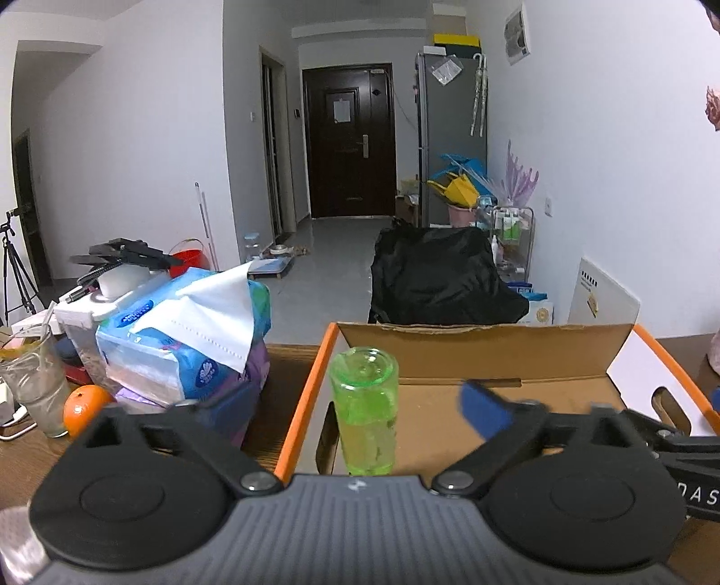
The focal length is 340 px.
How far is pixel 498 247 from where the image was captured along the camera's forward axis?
1.713 meters

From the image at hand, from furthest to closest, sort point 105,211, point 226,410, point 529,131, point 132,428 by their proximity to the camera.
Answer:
1. point 105,211
2. point 529,131
3. point 226,410
4. point 132,428

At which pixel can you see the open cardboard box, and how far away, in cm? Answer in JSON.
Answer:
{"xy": [495, 356], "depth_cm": 30.5}

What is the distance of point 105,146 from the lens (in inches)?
82.66

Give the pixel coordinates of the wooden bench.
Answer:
(288, 405)

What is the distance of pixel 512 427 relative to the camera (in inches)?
3.14

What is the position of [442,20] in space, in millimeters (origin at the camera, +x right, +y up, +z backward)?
(838, 2803, -2416)

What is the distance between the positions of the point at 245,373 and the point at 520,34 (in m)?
2.118

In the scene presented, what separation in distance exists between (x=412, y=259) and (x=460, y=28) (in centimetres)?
287.0

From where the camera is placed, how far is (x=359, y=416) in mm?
132

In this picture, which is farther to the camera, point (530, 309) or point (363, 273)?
point (363, 273)

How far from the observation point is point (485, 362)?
1.015ft

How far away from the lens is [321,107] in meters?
3.855

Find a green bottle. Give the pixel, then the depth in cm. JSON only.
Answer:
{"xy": [366, 412], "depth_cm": 13.1}

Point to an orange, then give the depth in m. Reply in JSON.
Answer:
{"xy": [86, 407], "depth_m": 0.223}

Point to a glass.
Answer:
(34, 387)

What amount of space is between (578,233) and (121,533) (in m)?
1.517

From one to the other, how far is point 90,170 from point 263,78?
1938mm

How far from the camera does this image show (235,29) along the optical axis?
1.904 m

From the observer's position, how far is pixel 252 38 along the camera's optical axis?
7.321ft

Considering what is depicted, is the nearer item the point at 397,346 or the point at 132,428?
the point at 132,428

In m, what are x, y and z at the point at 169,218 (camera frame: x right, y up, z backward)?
(-1.522, 0.665, -2.362)
